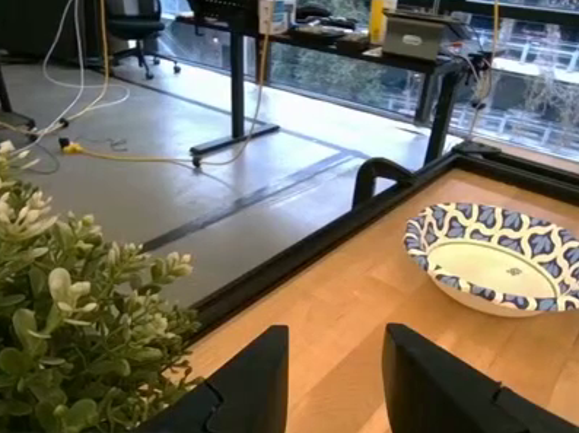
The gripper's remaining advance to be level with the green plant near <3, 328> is 1.6 centimeters.
